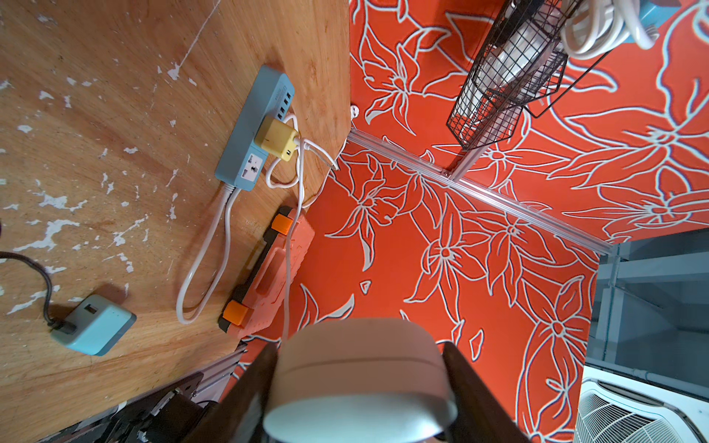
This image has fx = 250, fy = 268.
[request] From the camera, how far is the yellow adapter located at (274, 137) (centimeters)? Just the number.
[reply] 32
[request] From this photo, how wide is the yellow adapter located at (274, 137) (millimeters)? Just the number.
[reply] 51
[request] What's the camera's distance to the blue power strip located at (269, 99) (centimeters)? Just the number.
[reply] 33
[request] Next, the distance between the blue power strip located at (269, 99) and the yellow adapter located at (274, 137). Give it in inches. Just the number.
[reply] 2
